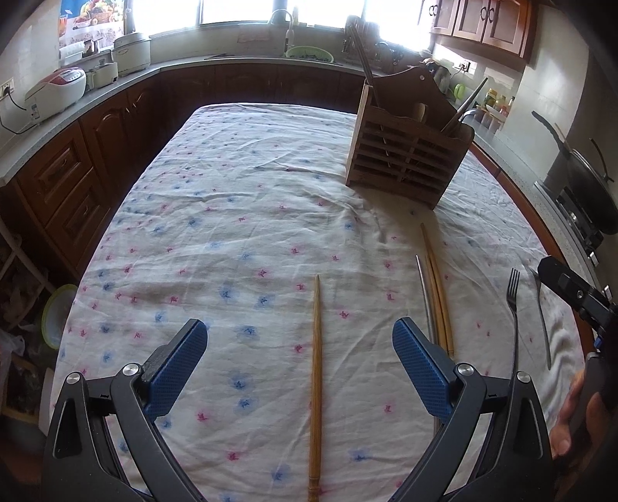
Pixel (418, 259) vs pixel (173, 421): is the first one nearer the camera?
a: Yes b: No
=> b: No
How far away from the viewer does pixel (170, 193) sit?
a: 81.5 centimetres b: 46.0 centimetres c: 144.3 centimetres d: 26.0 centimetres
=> d: 26.0 centimetres
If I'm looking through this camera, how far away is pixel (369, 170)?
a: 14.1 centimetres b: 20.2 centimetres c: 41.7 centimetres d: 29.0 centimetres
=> d: 29.0 centimetres
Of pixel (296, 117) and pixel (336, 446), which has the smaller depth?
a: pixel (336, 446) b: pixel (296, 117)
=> a: pixel (336, 446)
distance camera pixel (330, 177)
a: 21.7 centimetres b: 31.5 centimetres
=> b: 31.5 centimetres
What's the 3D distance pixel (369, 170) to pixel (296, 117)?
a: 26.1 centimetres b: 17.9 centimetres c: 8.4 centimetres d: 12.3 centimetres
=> a: 26.1 centimetres
